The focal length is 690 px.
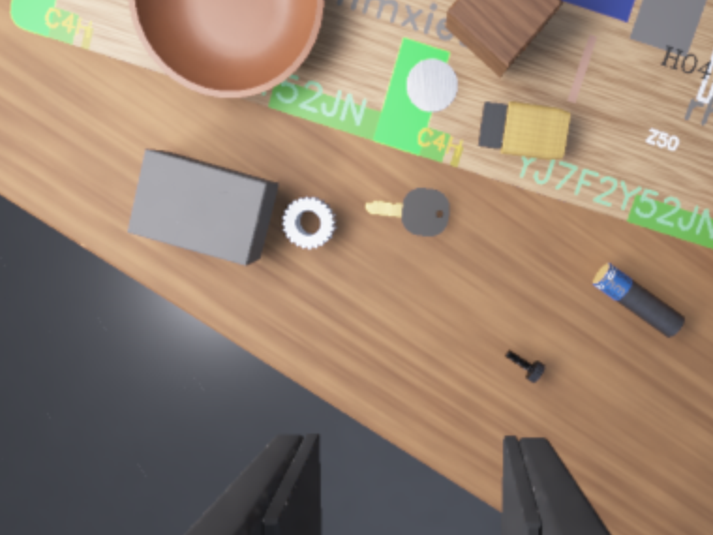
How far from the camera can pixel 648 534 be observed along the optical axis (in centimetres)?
37.1

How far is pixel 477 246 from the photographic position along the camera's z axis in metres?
0.361

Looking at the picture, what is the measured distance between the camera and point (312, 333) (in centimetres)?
37.6

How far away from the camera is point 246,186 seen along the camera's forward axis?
34.0 centimetres

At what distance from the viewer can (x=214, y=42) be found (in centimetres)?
35.5

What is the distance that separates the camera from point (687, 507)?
36.7 cm

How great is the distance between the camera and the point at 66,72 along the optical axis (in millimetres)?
371

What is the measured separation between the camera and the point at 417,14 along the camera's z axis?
0.347 metres

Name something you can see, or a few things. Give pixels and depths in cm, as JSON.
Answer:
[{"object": "bolt", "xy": [528, 366], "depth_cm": 35.8}, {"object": "gear", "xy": [299, 231], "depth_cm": 35.7}, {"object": "cube", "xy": [501, 12], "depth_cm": 30.7}, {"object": "plug", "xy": [524, 130], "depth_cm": 33.5}, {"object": "block", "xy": [201, 207], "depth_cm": 34.3}, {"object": "key", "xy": [417, 211], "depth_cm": 35.9}]
